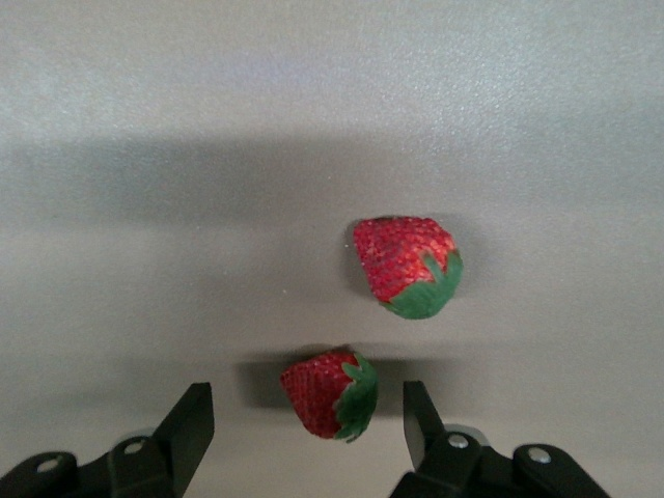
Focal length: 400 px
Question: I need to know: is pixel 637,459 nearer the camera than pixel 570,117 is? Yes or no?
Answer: no

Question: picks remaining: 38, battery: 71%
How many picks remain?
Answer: 38 picks

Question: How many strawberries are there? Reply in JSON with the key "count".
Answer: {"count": 2}

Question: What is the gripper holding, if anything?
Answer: The gripper isn't holding anything.

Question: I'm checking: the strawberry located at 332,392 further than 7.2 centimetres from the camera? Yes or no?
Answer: yes

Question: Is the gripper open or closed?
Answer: It's open.

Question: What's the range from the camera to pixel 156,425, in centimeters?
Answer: 17.0

